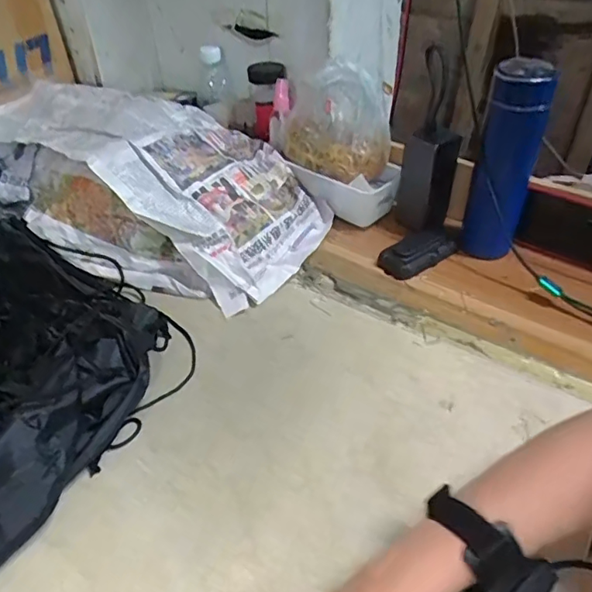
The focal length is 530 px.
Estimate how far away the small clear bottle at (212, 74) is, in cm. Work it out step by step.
Edges: (212, 44), (215, 102)
True span ≈ 8.8 cm
Span in the image = √((215 − 212)² + (102 − 44)²) = 58 px
Depth = focal length × true span ÷ span in the image = 530 × 8.8 ÷ 58 = 80.4 cm
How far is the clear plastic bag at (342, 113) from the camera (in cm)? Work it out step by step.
Edges: (338, 58), (338, 181)
True span ≈ 16.4 cm
Span in the image = 181 − 58 = 123 px
Depth = focal length × true span ÷ span in the image = 530 × 16.4 ÷ 123 = 70.7 cm
